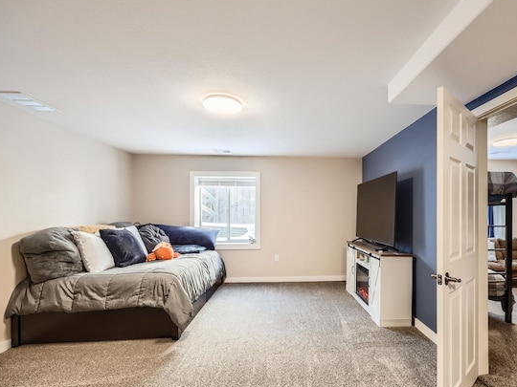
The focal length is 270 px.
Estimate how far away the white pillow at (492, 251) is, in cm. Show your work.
Edge pixels: (490, 238), (492, 261)
Real size ≈ 39.2 cm
Size in the image = √((492 - 490)² + (261 - 238)²) = 23 px
Depth = focal length · real size / size in the image = 270 · 39.2 / 23 = 460.2 cm
